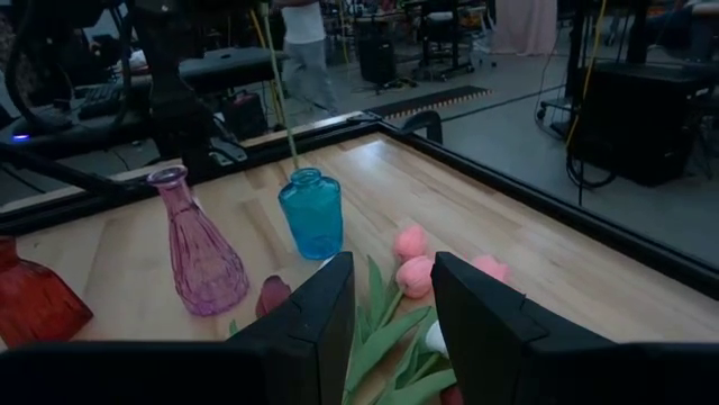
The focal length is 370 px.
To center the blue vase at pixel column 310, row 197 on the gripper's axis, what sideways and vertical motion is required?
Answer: 6.6 cm to the left, then 7.2 cm down
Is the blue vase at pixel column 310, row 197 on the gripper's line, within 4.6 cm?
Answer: no
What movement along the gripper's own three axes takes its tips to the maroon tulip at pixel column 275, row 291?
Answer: 9.1 cm to the left, then 13.6 cm down, then 18.7 cm forward
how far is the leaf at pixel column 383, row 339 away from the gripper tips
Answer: 19.9 cm
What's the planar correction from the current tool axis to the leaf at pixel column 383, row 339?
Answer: 0.5 cm to the right, then 14.5 cm down
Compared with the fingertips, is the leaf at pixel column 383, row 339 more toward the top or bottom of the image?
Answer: bottom
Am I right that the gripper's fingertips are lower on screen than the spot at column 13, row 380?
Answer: no
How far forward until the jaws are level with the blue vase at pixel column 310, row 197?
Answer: 26.4 cm
